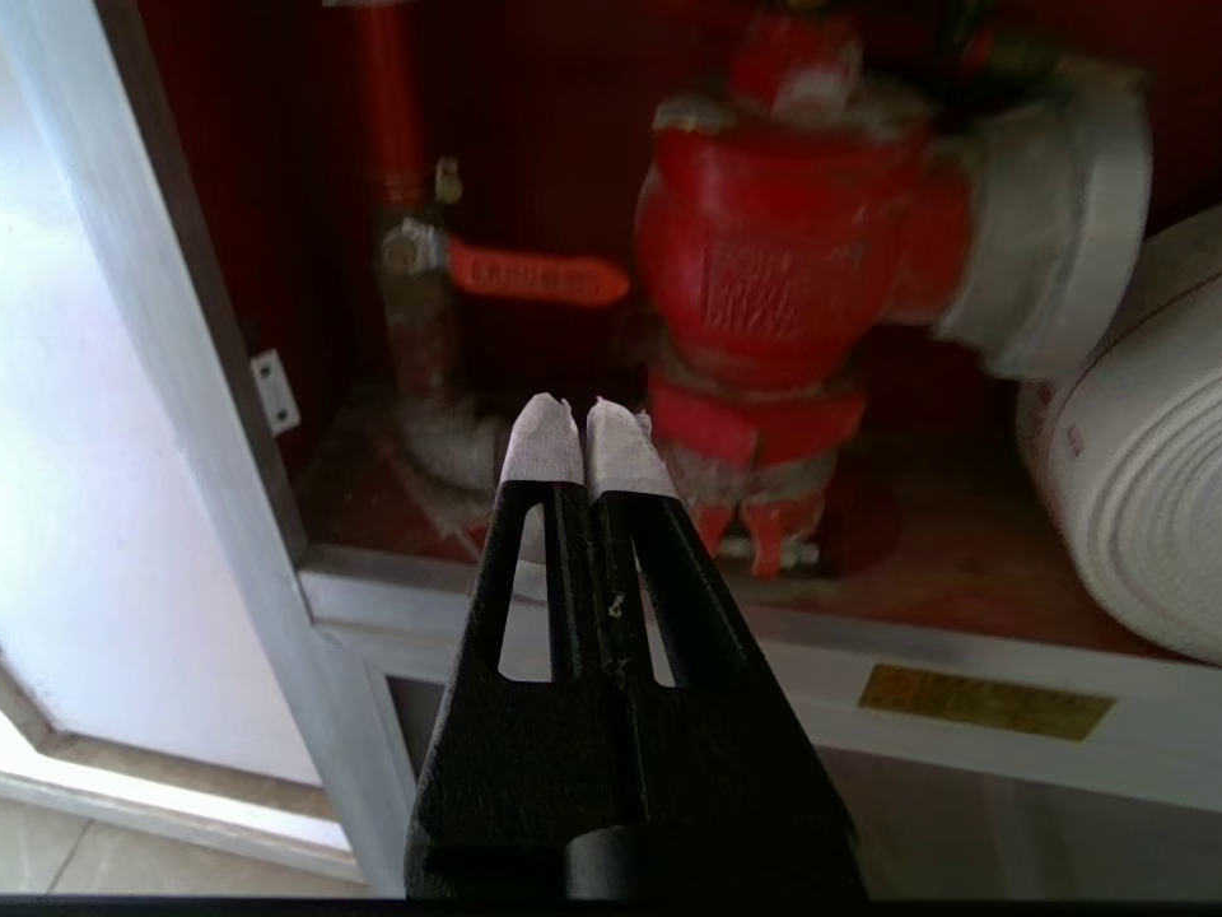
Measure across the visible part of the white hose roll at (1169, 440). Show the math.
True size ≈ 16.9 cm
Opposite edges: (1169, 229), (1169, 646)
Apparent size = 646 − 229 = 417 px
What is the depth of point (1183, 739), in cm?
33.4
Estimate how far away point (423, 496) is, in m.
0.453
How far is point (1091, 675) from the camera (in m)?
0.334
